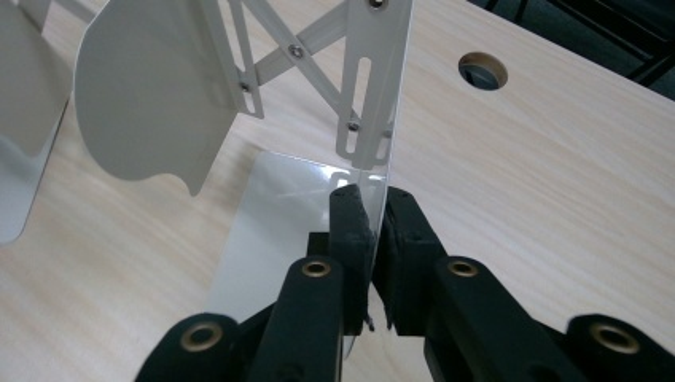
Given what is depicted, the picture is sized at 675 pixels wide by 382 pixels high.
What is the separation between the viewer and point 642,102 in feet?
1.113

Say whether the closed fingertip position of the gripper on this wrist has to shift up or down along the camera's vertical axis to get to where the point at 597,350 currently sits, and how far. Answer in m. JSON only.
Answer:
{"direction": "down", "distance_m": 0.018}

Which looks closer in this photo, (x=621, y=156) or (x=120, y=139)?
(x=120, y=139)

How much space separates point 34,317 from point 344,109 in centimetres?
23.6

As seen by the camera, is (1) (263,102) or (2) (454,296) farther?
(1) (263,102)

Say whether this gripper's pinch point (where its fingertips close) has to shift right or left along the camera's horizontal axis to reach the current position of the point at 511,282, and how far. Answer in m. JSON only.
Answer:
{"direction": "right", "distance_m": 0.119}

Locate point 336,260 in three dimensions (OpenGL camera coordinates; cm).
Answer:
(0.0, -1.6, -7.8)

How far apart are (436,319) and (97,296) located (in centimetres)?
24.0

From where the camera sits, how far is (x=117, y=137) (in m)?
0.144

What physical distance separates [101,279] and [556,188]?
0.354m

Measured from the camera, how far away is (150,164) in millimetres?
178

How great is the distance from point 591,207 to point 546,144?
0.213 ft

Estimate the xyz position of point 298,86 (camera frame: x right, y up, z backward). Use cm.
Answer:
(-3.5, 9.3, -31.2)

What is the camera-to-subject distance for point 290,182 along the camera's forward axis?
0.272 m

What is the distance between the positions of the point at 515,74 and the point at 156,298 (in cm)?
36.8

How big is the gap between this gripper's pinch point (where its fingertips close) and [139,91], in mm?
113

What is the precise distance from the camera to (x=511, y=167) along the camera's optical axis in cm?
29.4

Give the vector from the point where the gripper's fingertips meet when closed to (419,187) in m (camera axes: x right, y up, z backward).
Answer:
(0.058, 0.009, -0.167)

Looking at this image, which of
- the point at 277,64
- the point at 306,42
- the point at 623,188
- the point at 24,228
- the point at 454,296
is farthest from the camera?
the point at 623,188

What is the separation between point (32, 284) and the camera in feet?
0.745

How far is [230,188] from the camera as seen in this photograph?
10.47 inches

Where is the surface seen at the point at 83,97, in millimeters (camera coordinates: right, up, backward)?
(-80, 29, -109)

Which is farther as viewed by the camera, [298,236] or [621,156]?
[621,156]

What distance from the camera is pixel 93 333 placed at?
8.58 inches

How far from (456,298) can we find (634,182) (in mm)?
337

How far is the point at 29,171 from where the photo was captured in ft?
0.852

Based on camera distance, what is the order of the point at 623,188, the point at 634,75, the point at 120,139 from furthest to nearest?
the point at 634,75 > the point at 623,188 > the point at 120,139
